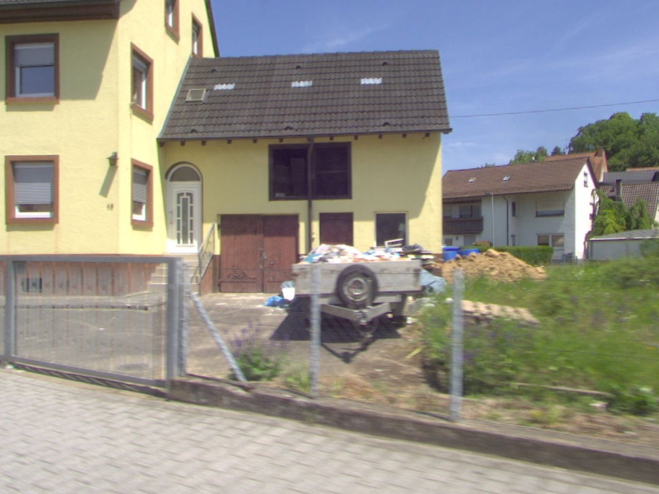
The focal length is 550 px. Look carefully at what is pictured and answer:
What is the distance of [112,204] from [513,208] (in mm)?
43699

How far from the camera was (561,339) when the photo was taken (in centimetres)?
503

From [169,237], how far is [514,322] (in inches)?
486

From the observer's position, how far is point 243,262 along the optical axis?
15641 mm

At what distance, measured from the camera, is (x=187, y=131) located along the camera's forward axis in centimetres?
1539

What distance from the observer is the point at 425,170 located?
1510 centimetres

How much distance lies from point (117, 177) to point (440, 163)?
8.41 m

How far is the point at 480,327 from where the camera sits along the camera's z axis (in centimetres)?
567

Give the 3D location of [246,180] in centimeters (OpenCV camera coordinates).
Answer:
(-238, -182, 1557)

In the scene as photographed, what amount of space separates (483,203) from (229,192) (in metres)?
40.0

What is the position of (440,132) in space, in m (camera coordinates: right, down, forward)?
(2.92, -2.90, 14.51)

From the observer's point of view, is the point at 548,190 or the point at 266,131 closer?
the point at 266,131

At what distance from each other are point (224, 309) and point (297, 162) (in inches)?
364

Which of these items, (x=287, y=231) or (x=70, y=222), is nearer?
(x=70, y=222)

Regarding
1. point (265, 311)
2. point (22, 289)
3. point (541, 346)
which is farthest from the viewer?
point (265, 311)

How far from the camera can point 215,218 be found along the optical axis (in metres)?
15.6

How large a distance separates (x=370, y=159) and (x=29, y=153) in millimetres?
8717

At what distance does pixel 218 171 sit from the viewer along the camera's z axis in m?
15.6

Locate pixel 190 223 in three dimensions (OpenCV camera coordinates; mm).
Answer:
(-4045, -670, 15838)

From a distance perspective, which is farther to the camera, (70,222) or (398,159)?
(398,159)

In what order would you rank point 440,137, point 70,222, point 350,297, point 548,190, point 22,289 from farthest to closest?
point 548,190 > point 440,137 > point 70,222 > point 350,297 > point 22,289

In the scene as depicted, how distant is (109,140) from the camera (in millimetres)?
12968

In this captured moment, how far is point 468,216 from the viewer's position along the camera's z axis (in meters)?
54.5
